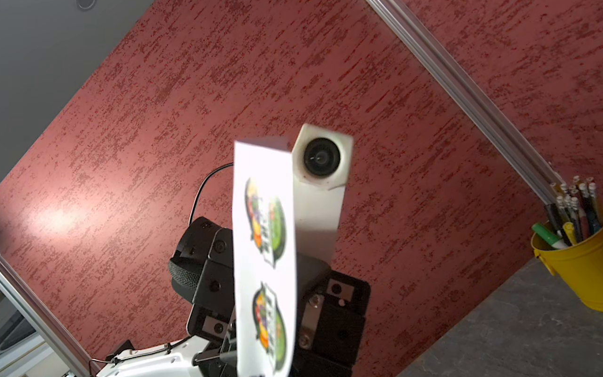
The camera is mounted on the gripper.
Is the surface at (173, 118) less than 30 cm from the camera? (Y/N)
N.
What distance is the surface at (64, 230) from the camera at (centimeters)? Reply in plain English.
The surface at (64, 230) is at a depth of 69 cm.
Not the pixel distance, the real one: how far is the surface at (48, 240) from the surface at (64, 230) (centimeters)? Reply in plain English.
The estimated distance from the surface at (64, 230) to the surface at (48, 240) is 5 cm.
